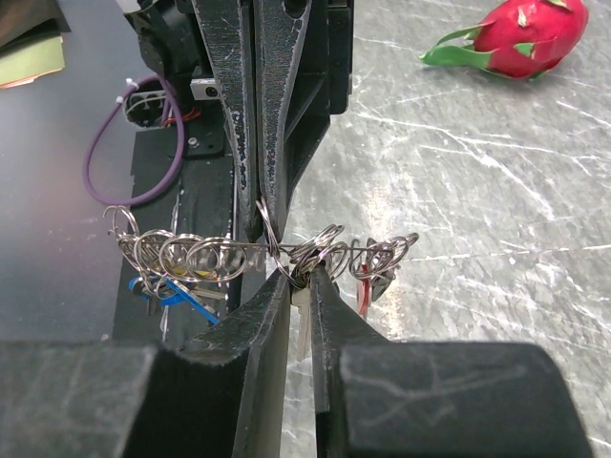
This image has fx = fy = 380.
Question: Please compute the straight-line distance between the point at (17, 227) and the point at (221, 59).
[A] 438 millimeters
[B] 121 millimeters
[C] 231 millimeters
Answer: A

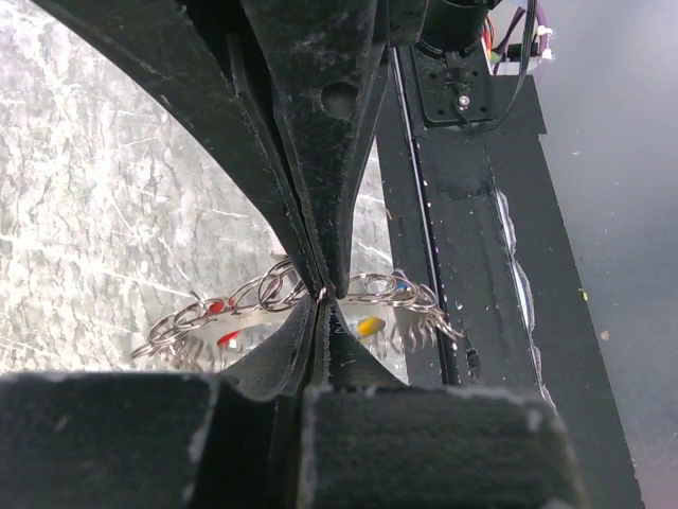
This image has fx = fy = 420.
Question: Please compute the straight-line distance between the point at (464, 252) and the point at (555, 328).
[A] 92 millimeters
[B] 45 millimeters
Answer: A

